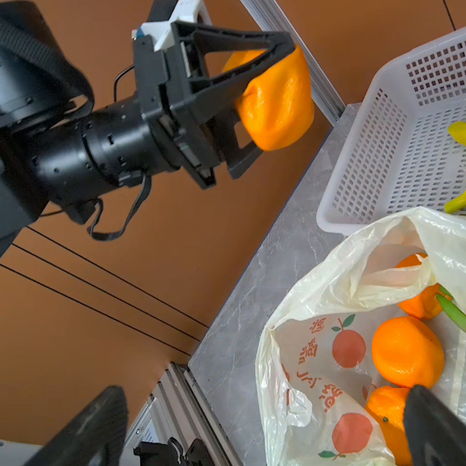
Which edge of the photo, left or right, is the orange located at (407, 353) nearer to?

right

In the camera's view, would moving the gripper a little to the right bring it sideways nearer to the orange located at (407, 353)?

yes

